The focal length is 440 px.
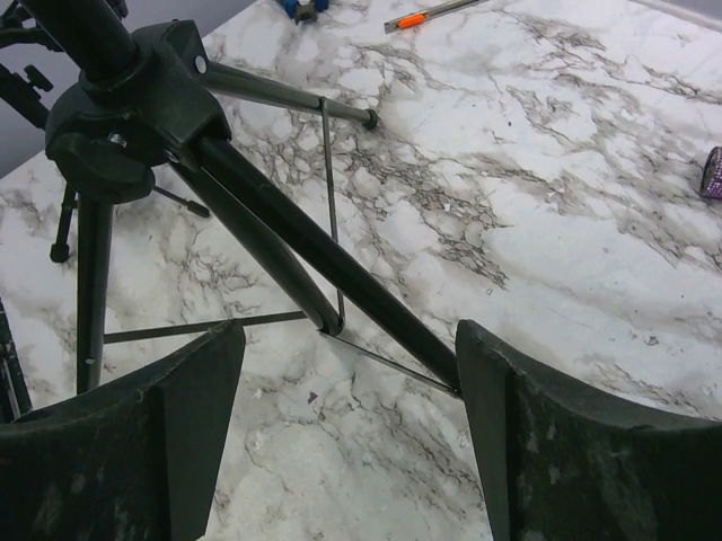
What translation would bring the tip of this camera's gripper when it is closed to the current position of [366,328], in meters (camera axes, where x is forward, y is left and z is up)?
(0.205, -0.007, -0.024)

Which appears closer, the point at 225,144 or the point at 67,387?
the point at 225,144

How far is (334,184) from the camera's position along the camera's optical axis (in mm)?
431

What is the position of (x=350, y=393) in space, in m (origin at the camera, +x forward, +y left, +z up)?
(0.332, 0.011, -0.090)

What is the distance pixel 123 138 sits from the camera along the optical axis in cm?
13.9

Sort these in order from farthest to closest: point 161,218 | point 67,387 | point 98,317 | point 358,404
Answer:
1. point 161,218
2. point 67,387
3. point 358,404
4. point 98,317

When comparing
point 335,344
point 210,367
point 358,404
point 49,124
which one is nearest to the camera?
point 210,367

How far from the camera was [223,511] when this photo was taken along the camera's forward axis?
31.4 cm

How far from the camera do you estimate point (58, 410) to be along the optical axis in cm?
7.7

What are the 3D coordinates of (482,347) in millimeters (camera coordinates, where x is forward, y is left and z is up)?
(116, -31, -19)

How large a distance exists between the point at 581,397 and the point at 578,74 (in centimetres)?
43.7

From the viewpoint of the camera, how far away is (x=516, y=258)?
35.1cm

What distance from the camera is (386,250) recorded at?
38.3cm

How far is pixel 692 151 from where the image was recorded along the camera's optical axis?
0.357 m

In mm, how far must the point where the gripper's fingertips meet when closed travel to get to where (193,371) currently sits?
55

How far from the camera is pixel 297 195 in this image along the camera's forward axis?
436 mm

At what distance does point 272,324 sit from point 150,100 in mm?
260

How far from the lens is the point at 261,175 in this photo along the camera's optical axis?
15.4 cm

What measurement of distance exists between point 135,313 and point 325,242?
12.80 inches

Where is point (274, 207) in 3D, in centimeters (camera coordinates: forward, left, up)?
(15.6, 3.2, 2.3)

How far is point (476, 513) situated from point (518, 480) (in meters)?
0.221

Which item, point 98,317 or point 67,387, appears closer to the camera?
point 98,317

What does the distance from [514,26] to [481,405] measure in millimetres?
487

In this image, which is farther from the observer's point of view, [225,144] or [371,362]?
[371,362]

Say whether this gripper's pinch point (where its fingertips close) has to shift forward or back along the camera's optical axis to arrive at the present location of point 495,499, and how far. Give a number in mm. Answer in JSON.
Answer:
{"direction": "back", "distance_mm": 44}

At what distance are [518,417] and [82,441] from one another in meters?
0.077

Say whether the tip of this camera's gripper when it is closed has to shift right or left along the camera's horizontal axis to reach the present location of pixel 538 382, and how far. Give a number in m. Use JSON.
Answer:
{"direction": "right", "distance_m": 0.041}
